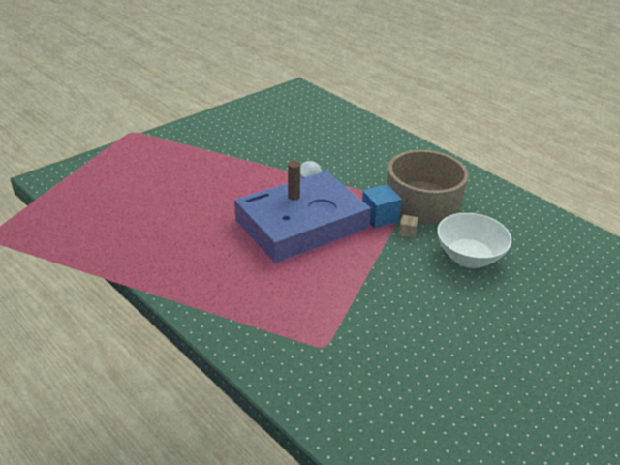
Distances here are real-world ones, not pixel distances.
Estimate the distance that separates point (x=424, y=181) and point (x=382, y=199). 13 cm
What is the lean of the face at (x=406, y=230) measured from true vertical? 1 deg
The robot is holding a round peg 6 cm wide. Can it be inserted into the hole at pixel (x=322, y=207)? no
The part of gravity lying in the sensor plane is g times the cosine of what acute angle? 37 deg
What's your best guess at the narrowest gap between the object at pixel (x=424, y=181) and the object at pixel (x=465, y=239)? 3 cm
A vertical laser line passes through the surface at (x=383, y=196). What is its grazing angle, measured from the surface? 90 deg
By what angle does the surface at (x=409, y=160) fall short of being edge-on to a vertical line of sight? 1 deg
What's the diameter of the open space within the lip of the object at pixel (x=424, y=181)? 10 cm
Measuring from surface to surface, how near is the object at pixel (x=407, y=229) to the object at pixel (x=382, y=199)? 1 cm
